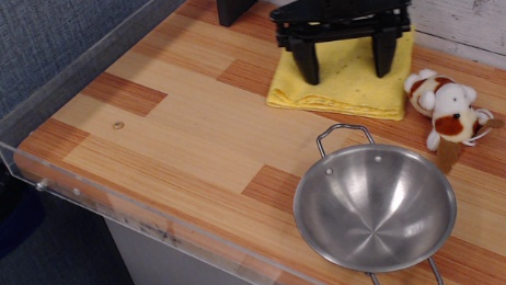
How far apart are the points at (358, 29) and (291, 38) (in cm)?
5.1
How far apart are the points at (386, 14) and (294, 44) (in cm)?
7.2
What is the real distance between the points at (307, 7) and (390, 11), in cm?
6.2
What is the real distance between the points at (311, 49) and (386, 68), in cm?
6.3
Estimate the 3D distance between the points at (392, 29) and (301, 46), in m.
0.07
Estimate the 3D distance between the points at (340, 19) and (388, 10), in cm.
4.0
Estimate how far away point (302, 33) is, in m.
0.50
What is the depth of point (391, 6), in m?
0.48
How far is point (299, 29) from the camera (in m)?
0.50
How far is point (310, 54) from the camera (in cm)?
50.5
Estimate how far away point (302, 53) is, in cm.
50.4
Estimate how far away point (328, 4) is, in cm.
47.5
